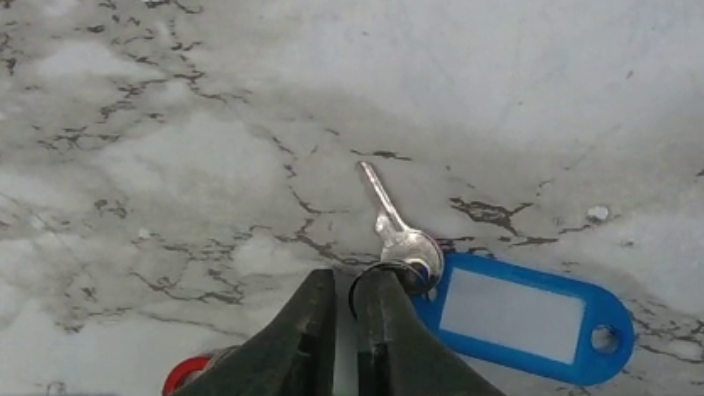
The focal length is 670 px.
Sweeping sideways from the photo's centre, which direction gets you to the blue key at (520, 317) before you hit the edge, left or right?
=> right
Going sideways from the right border of the picture to the blue key at (520, 317), would the path cross the small silver key at (390, 229)'s horizontal position?
=> no
